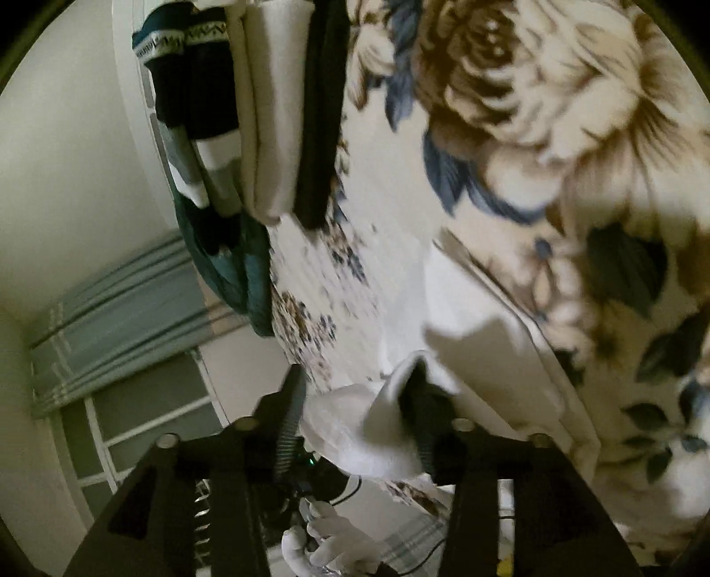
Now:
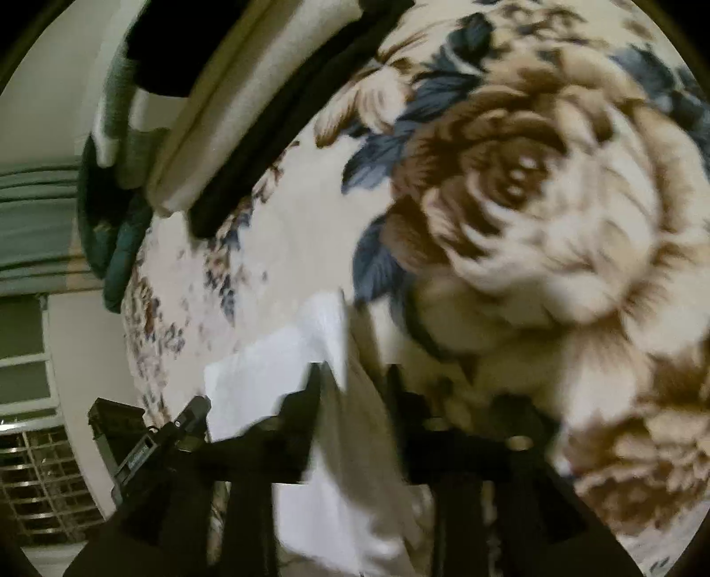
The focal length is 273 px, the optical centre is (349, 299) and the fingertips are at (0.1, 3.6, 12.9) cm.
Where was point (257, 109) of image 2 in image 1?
[298, 108]
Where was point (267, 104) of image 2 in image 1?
[303, 100]
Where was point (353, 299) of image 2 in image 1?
[442, 208]
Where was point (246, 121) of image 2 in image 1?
[295, 120]
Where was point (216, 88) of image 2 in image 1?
[256, 110]
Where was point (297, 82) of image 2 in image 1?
[311, 75]
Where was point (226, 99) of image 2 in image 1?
[269, 113]
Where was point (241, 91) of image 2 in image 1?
[276, 103]
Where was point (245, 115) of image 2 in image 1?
[291, 116]
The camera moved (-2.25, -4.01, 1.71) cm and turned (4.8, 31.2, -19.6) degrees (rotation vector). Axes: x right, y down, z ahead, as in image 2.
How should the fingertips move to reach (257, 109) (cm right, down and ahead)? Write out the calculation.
Same point in image 1: (298, 108)
Lens distortion: too large to triangulate
Depth ~ 17.0 cm
Right of the camera ~ -7.4 cm
Down from the camera ~ -15.2 cm
From the fingertips = (right, down, depth) - fingertips = (-7.4, -15.2, 17.0) - (0.1, 3.6, 12.9) = (-7.5, -18.8, 4.1) cm
Between the fingers? no
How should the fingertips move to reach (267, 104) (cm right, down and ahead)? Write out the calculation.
Same point in image 1: (303, 100)
Lens distortion: too large to triangulate
Depth ~ 17.3 cm
Right of the camera ~ -6.7 cm
Down from the camera ~ -15.8 cm
From the fingertips = (right, down, depth) - fingertips = (-6.7, -15.8, 17.3) - (0.1, 3.6, 12.9) = (-6.8, -19.4, 4.4) cm
Between the fingers? no
